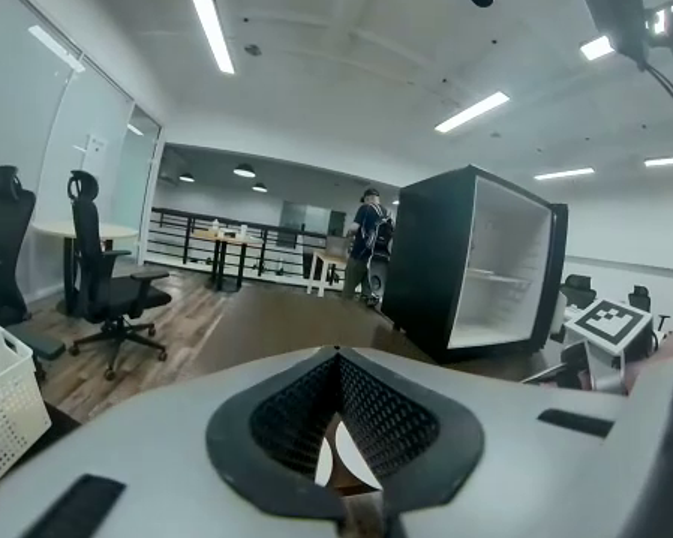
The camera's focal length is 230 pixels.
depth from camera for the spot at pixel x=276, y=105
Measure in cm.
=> 307.2 centimeters
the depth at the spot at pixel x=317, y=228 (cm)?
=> 506.8 centimeters
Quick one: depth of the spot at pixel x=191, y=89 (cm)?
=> 266.3 centimeters
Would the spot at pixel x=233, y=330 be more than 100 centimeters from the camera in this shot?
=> no
